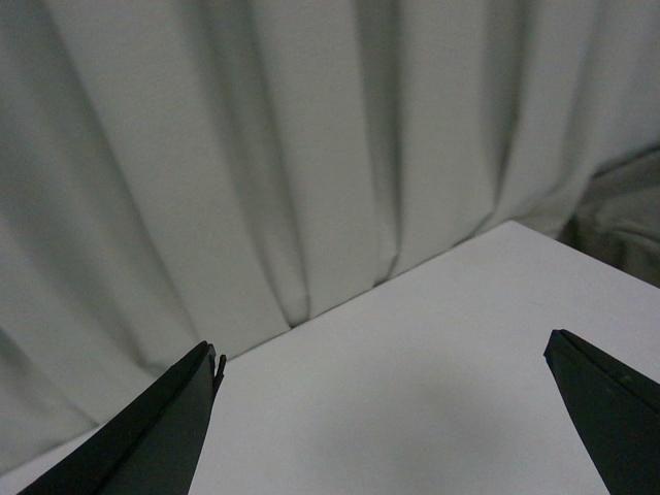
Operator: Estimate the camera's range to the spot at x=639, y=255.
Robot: About 521 millimetres
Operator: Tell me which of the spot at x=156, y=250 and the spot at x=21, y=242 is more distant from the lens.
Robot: The spot at x=156, y=250
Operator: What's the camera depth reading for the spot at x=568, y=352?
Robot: About 90 millimetres
